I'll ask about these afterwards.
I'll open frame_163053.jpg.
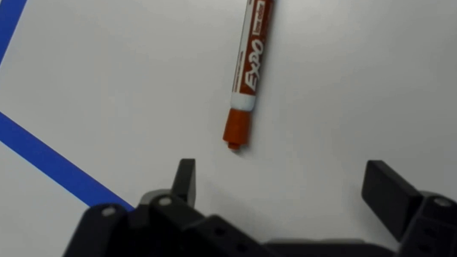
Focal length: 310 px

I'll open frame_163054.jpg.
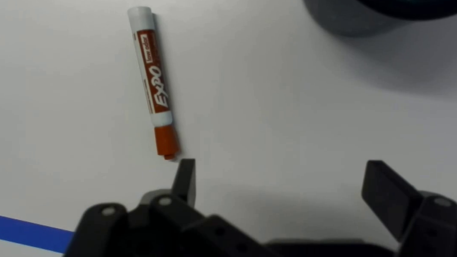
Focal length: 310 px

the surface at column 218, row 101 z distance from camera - 10 inches.
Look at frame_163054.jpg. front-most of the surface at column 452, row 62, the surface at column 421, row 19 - The surface at column 421, row 19.
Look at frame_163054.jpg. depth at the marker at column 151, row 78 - 10 inches.
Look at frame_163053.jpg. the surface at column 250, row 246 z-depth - 3 inches.
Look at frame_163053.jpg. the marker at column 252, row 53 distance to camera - 8 inches.
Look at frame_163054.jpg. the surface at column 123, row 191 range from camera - 11 inches.
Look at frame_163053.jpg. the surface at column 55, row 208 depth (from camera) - 11 inches.
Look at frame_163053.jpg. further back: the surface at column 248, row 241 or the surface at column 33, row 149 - The surface at column 33, row 149.
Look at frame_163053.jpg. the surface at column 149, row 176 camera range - 10 inches.
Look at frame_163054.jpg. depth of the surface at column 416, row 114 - 10 inches.
